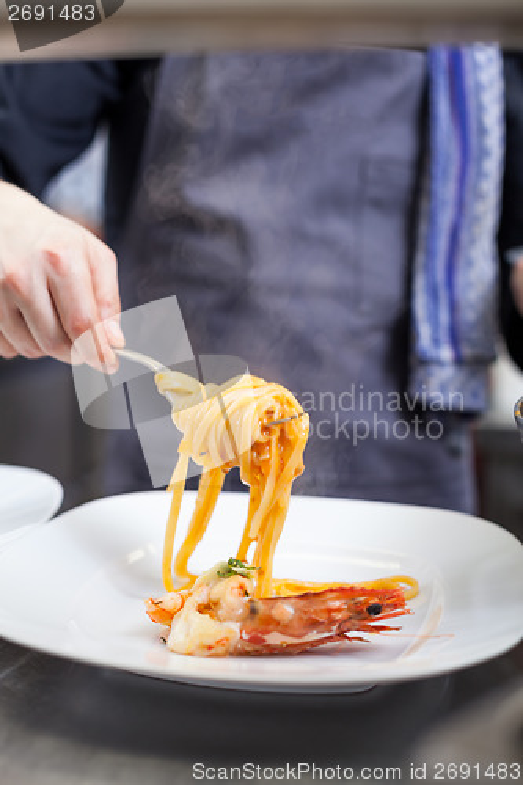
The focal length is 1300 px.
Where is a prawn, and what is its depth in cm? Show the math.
Location: (269, 617)
Opposite edges: (153, 620), (410, 611)
Apparent size = √((410 − 153)² + (620 − 611)²) = 257 px
Real size ≈ 12.3 cm
Distance from the camera = focal length × real size ÷ apparent size = 1300 × 12.3 ÷ 257 = 62.2 cm
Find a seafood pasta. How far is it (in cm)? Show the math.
Location: (241, 584)
Opposite edges: (212, 387), (285, 650)
Apparent size = √((285 − 212)² + (650 − 387)²) = 273 px
Real size ≈ 14.5 cm
Distance from the camera = focal length × real size ÷ apparent size = 1300 × 14.5 ÷ 273 = 69.0 cm
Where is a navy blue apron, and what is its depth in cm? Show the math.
Location: (302, 250)
Opposite edges: (230, 55), (393, 498)
Apparent size = √((393 − 230)² + (498 − 55)²) = 472 px
Real size ≈ 37.6 cm
Distance from the camera = focal length × real size ÷ apparent size = 1300 × 37.6 ÷ 472 = 103.6 cm
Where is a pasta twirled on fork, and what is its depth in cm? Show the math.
Location: (230, 446)
Opposite edges: (244, 376), (256, 595)
Apparent size = √((256 − 244)² + (595 − 376)²) = 219 px
Real size ≈ 11.9 cm
Distance from the camera = focal length × real size ÷ apparent size = 1300 × 11.9 ÷ 219 = 70.6 cm
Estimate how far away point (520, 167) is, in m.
1.056
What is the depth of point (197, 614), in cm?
62.3
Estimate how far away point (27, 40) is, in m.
0.607
